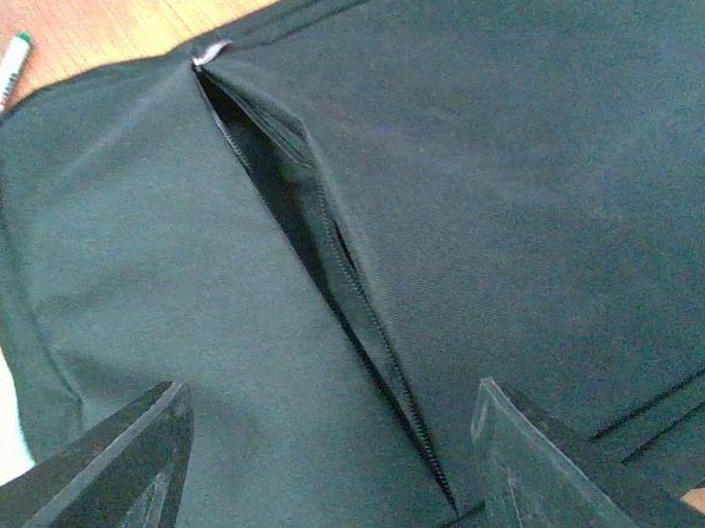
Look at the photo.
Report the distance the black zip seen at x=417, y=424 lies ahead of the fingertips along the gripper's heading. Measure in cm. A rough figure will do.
About 4 centimeters.
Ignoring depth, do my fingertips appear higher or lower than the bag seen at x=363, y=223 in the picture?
The fingertips are lower in the picture.
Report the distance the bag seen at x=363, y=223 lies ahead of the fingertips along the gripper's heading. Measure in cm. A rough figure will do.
About 8 centimeters.
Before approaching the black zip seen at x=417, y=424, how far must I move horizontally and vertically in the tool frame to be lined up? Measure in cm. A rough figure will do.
You'd move 3 centimeters to the right and 5 centimeters down.
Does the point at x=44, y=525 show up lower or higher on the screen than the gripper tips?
In the picture, the point at x=44, y=525 appears lower than the gripper tips.
